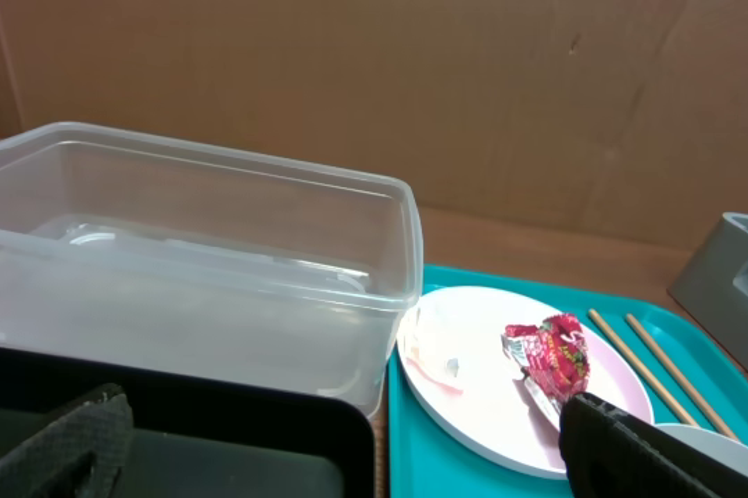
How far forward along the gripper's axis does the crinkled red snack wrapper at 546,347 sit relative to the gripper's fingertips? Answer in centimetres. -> 20.4 centimetres
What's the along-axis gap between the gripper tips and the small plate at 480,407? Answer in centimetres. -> 16.3 centimetres
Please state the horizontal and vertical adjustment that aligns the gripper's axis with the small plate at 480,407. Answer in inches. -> right by 3.6 inches, down by 6.4 inches
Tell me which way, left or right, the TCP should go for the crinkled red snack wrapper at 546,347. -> right
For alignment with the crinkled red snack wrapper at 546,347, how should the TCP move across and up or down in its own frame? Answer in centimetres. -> right by 15.0 centimetres, down by 14.4 centimetres
